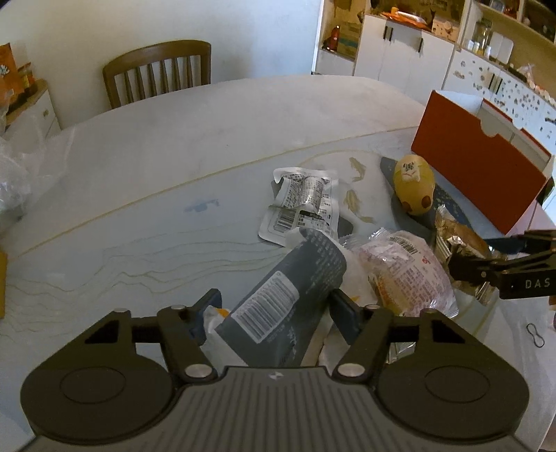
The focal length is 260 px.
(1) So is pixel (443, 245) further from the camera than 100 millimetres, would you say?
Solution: yes
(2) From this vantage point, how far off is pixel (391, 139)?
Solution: 380 millimetres
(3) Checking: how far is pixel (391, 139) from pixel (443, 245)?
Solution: 242 millimetres
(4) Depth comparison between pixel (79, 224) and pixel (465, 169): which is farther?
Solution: pixel (465, 169)
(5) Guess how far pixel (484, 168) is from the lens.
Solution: 262 millimetres
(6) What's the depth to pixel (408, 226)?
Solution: 255 millimetres
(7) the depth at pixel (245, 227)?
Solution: 238 millimetres
